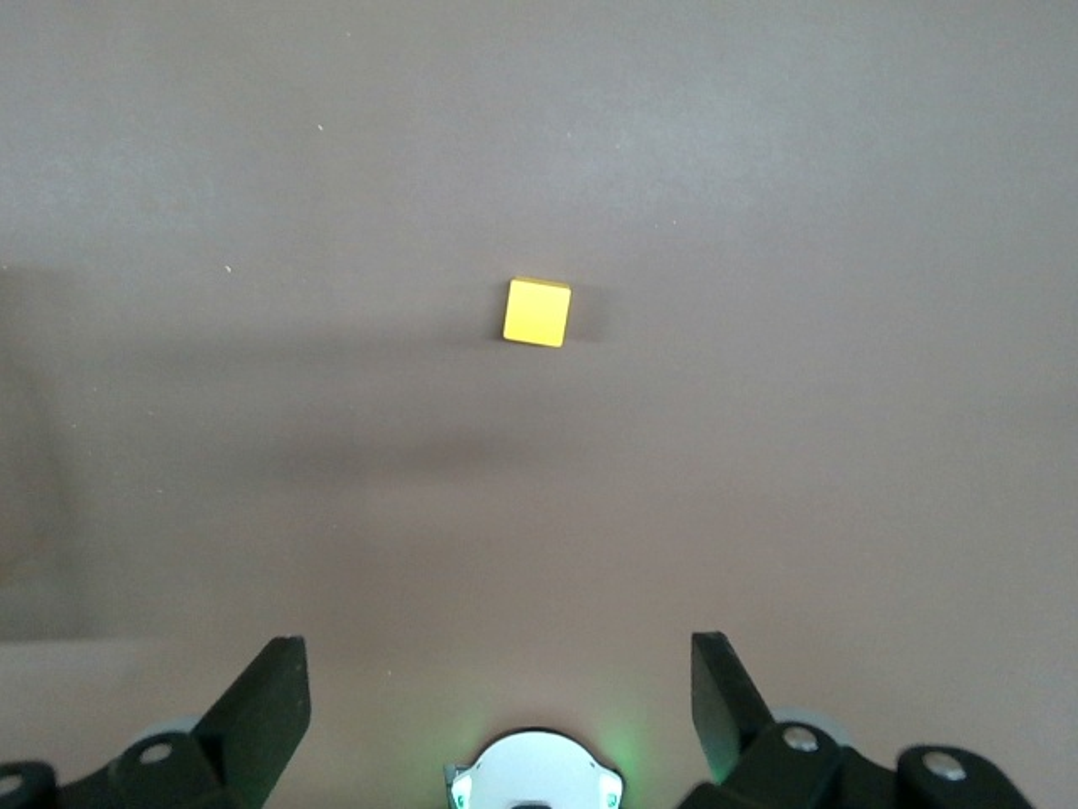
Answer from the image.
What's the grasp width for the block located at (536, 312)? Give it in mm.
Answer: 49 mm
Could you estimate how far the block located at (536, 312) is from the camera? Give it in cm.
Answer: 54.8 cm
